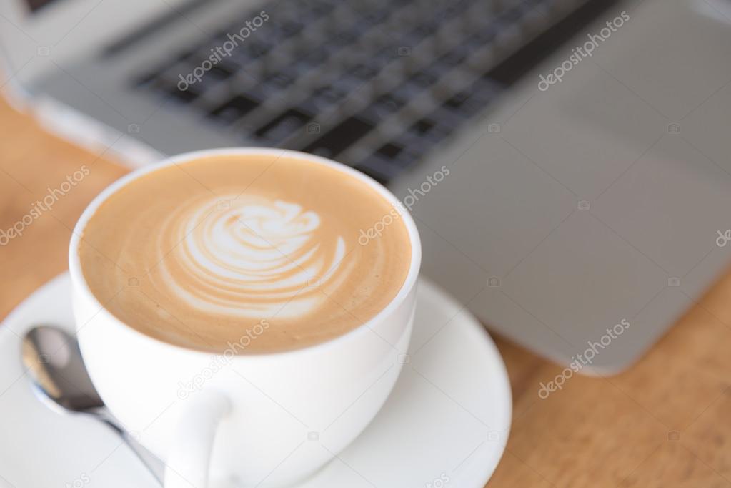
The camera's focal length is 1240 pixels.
How long do you think the coffee cup rim is, in cm? Answer: 10.1 centimetres
Camera-to-coffee cup rim range, in cm? Answer: 38.6 centimetres
